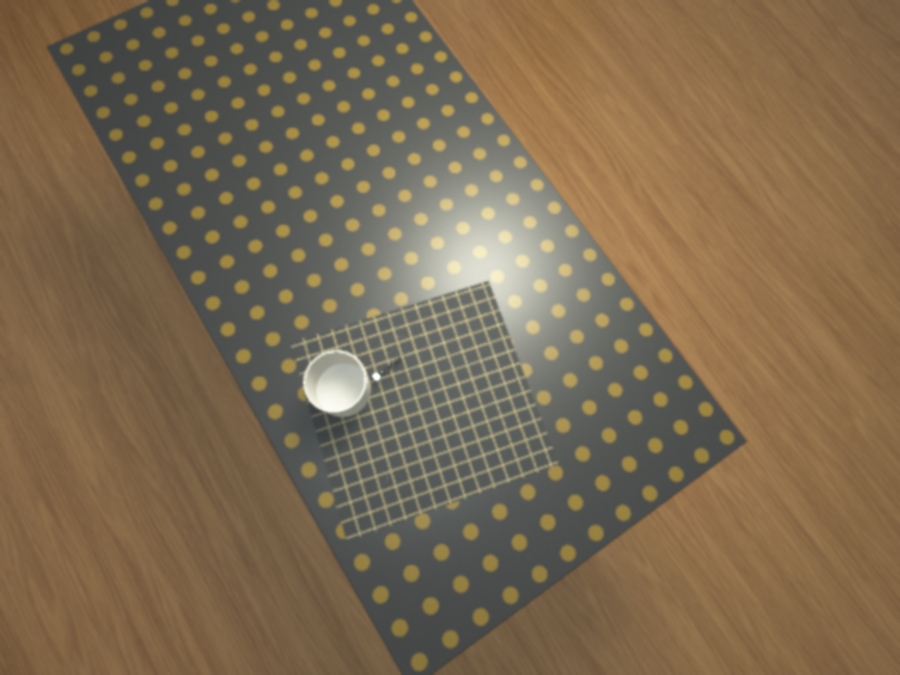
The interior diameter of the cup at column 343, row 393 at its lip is 0.075 metres.
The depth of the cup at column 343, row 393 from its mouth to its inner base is 0.067 metres.
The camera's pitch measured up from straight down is 15°.
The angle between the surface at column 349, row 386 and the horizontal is 0°.
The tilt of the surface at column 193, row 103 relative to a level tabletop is 0°.
